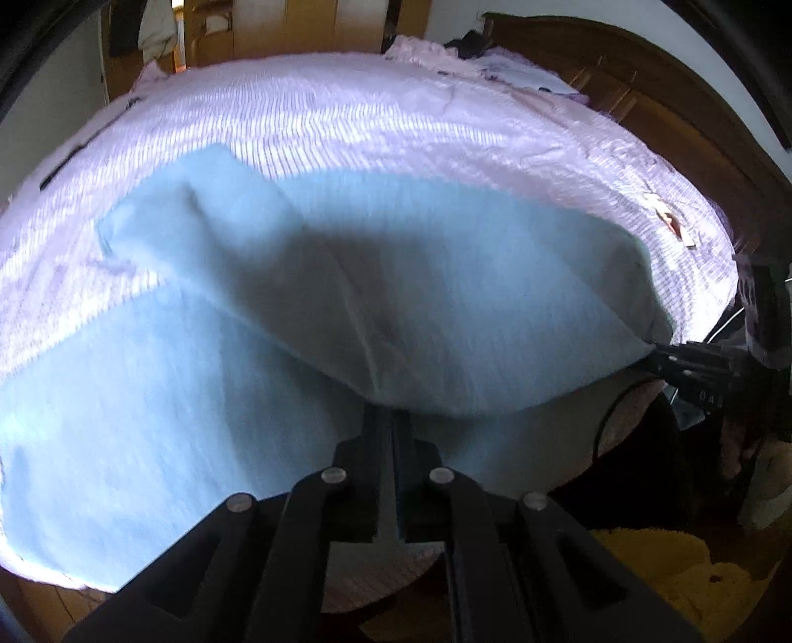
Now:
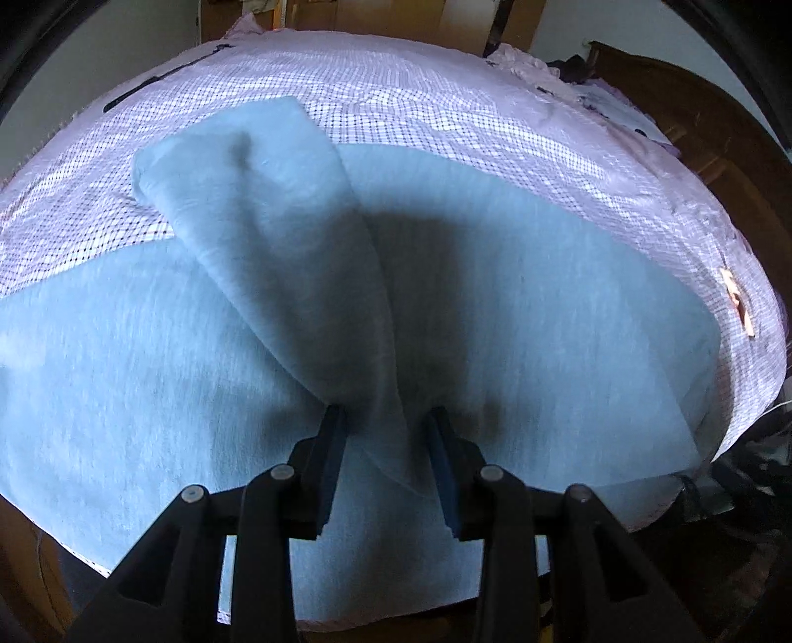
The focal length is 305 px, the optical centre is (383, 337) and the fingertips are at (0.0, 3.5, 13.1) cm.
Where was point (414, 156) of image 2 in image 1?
[335, 173]
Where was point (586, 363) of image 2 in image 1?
[522, 302]
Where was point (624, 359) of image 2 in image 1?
[556, 293]
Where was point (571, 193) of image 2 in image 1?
[480, 167]
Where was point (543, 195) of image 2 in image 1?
[452, 177]
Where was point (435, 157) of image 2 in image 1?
[352, 170]
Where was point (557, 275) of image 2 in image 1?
[478, 241]
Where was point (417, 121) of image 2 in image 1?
[331, 140]
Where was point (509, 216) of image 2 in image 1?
[425, 205]
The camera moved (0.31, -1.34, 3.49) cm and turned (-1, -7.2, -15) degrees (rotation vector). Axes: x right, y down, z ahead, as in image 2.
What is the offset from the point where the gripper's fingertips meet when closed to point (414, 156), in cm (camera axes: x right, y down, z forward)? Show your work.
In image 1: (335, 173)
Lens distortion: too large to triangulate
Depth by eye ≈ 16.3 cm
Right of the camera ≈ 1.9 cm
Down from the camera ≈ -11.2 cm
From the fingertips = (right, down, depth) − fingertips = (1.9, -11.2, 16.3) − (0.0, 3.5, 13.1) = (1.9, -14.7, 3.2) cm
Between the fingers? no
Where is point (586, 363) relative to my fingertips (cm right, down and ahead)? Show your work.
In image 1: (522, 302)
Lens distortion: too large to triangulate
Depth by eye ≈ 13.6 cm
Right of the camera ≈ 10.9 cm
Down from the camera ≈ 1.4 cm
From the fingertips = (right, down, depth) − fingertips = (10.9, 1.4, 13.6) − (0.0, 3.5, 13.1) = (10.9, -2.1, 0.5) cm
Between the fingers? no
